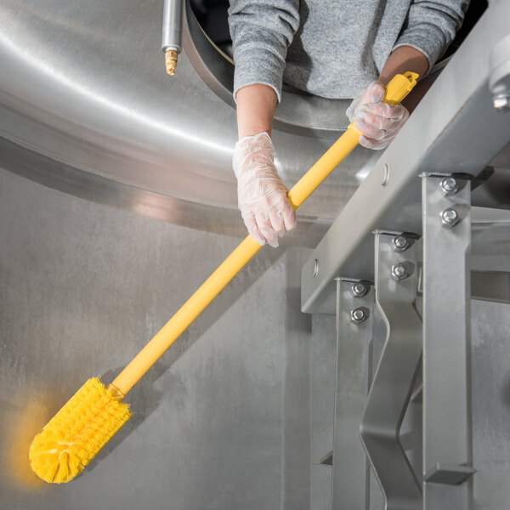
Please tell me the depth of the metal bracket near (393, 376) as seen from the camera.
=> It's about 3.9ft away.
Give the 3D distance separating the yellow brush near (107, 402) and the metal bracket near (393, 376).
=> Looks like 1.4ft.
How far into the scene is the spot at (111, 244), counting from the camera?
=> 4.8ft, roughly.
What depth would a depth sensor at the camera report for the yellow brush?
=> About 4.5ft from the camera.
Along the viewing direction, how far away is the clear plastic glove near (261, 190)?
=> The camera is 4.1ft from the clear plastic glove near (261, 190).
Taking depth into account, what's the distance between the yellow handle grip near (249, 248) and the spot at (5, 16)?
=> About 1.6ft, straight-line.
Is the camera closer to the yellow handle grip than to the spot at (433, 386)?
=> no
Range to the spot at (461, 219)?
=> That's 3.5ft.
